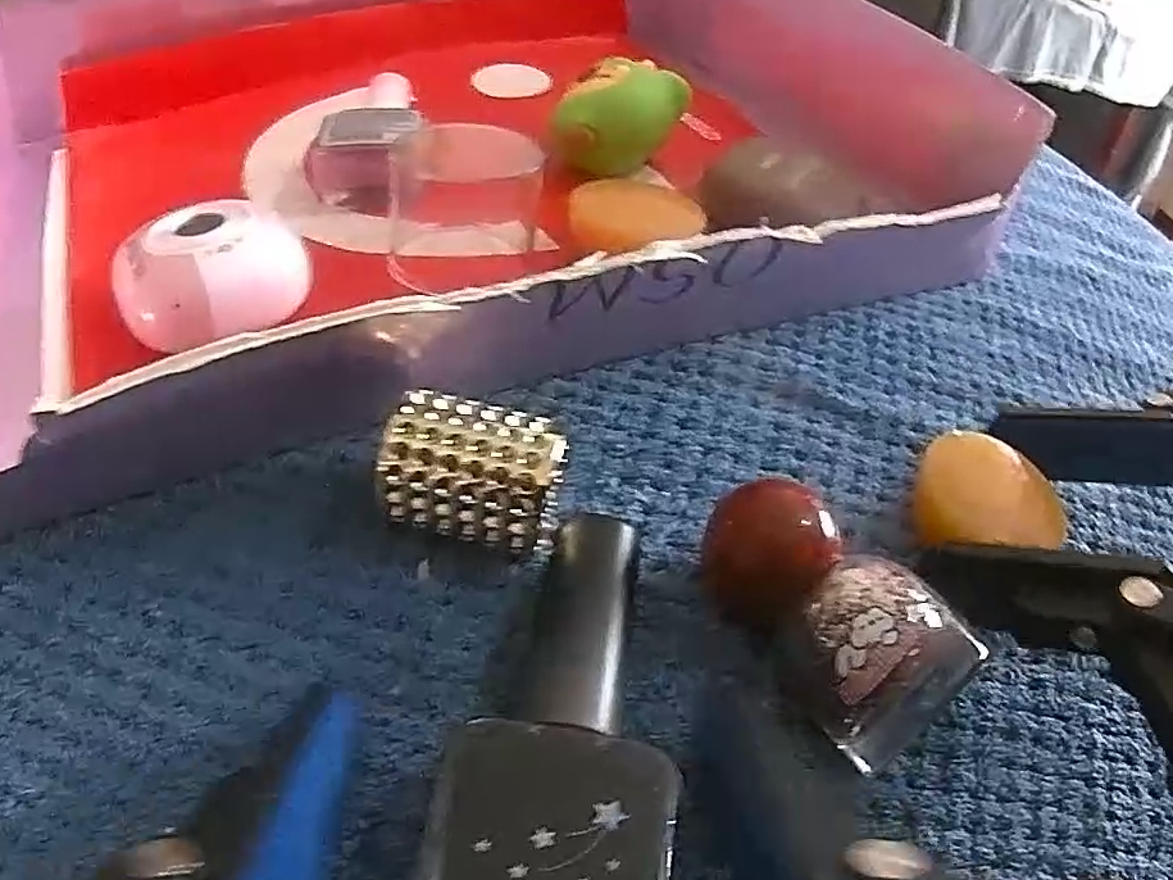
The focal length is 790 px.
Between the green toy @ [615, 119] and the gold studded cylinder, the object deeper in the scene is the green toy.
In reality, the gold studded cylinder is 31 millimetres wide.
